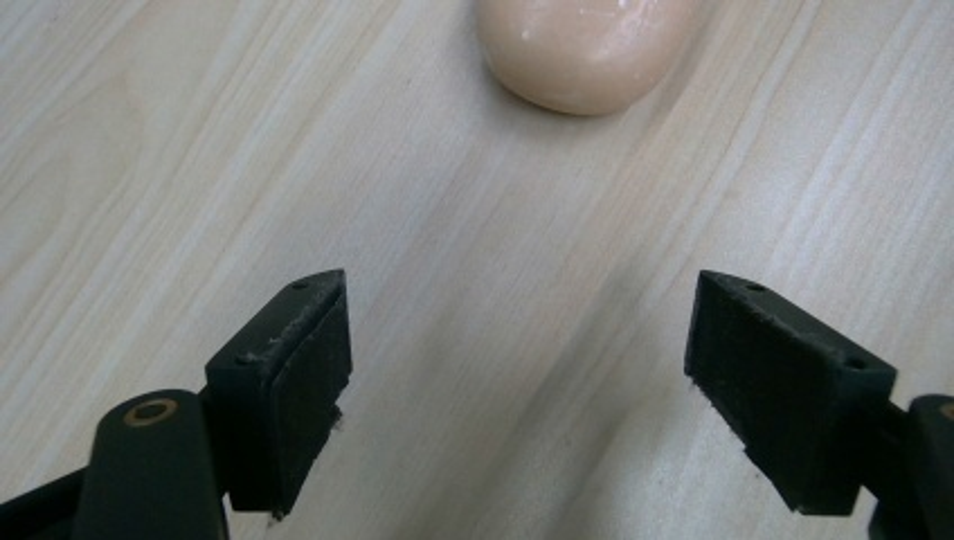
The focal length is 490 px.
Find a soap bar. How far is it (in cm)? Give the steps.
Pixel: (586, 52)
Endpoints: (484, 58), (673, 58)
Span in the image = 673 - 484 = 189 px
Physical span ≈ 4.7 cm
Distance from the camera = focal length * physical span / span in the image = 490 * 4.7 / 189 = 12.2 cm
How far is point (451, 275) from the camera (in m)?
0.134
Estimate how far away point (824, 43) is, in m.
0.135
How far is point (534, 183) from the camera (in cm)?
13.6
